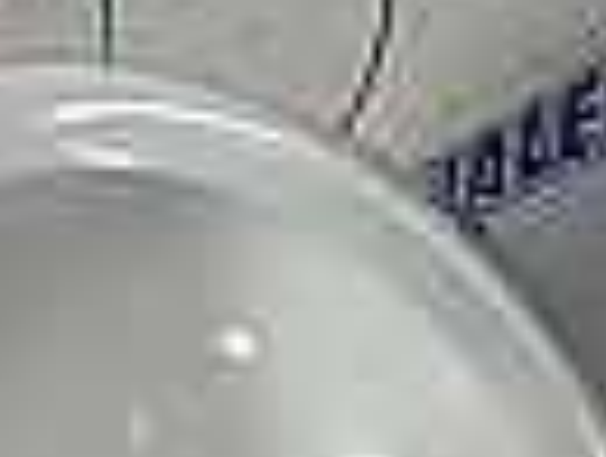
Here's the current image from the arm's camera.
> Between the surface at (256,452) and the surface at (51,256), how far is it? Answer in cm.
5.0 cm
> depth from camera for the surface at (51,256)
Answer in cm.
14.4 cm
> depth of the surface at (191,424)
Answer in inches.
6.4 in
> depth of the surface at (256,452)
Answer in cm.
15.9 cm
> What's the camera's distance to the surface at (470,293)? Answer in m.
0.097 m
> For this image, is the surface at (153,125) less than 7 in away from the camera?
yep
